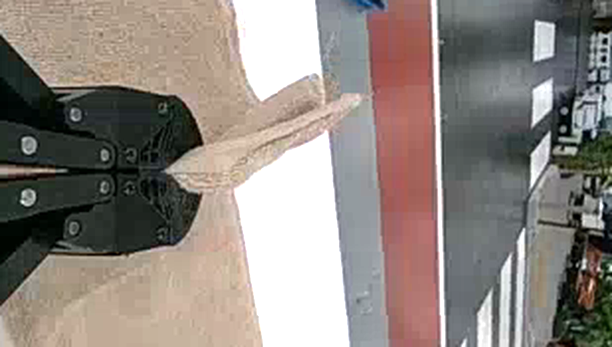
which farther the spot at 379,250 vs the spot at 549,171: spot at 549,171
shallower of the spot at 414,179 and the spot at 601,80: spot at 414,179
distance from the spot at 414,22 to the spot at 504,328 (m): 4.4
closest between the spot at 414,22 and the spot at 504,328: spot at 414,22
